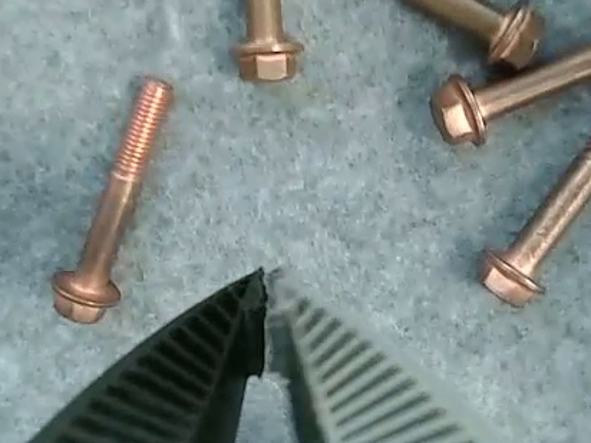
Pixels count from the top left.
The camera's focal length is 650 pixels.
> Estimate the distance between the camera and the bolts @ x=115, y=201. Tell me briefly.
0.183 m from the camera.
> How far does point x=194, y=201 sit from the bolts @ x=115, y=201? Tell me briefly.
Best guess: 0.023 m.
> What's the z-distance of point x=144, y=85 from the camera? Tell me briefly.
About 0.178 m.
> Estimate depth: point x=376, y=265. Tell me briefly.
0.193 m or so.
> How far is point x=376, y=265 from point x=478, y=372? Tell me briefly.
Just about 0.046 m.
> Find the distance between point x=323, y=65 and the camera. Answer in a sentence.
I'd say 0.178 m.
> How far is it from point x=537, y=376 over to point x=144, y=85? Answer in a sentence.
It's about 0.144 m.
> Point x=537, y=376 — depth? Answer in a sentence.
It's about 0.198 m away.
